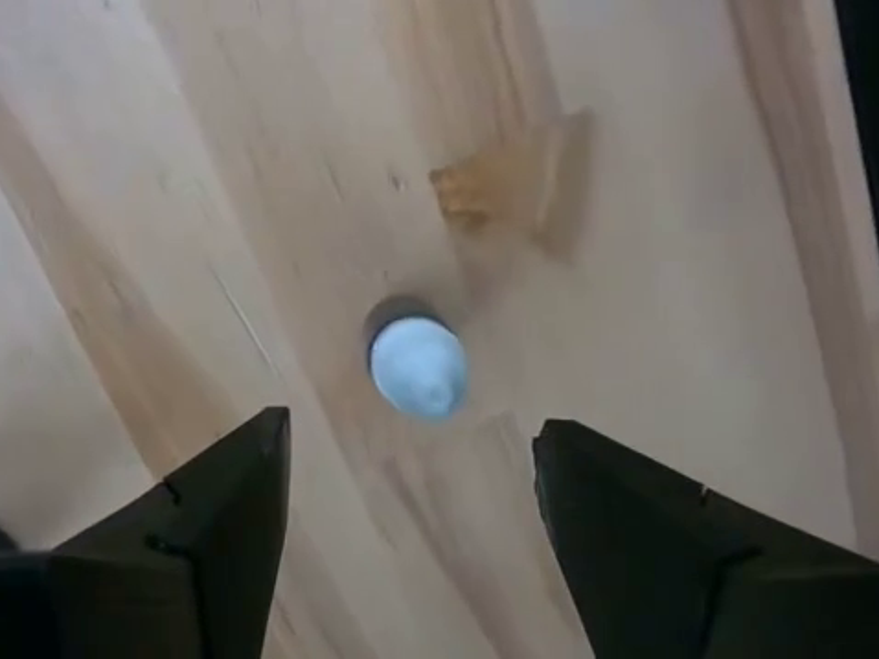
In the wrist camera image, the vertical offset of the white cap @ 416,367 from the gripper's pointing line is 0.012 m up.
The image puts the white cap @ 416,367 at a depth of 0.110 m.
